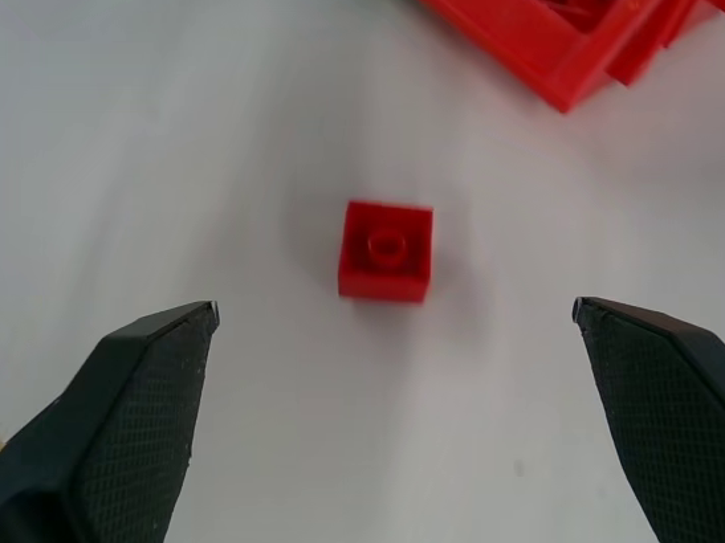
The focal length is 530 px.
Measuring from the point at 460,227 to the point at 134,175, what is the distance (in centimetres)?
14.4

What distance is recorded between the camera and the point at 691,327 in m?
0.077

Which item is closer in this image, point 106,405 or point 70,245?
point 106,405

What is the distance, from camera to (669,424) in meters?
0.072

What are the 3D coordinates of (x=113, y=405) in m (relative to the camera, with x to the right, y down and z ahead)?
(-0.030, 0.016, 0.064)

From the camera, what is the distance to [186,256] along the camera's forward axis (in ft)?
0.697

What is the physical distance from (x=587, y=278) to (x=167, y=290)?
0.164 m

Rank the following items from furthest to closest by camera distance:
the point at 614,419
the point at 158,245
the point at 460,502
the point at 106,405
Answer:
the point at 158,245 > the point at 460,502 > the point at 614,419 > the point at 106,405

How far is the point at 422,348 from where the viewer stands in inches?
7.55

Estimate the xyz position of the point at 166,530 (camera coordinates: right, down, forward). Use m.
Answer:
(-0.029, 0.038, 0.077)

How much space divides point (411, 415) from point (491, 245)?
7.5 cm

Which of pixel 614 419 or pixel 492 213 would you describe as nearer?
pixel 614 419

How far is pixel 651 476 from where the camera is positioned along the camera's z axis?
0.250 feet

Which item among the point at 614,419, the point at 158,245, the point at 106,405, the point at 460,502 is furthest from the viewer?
the point at 158,245

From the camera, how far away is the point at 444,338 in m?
0.193

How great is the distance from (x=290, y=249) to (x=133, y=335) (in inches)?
5.29

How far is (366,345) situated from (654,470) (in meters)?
0.124

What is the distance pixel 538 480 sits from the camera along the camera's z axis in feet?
0.544

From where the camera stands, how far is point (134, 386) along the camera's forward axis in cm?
6.9

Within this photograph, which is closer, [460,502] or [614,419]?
[614,419]

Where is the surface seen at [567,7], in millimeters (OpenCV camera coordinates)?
(85, -109, 213)

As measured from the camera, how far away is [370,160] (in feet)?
0.759
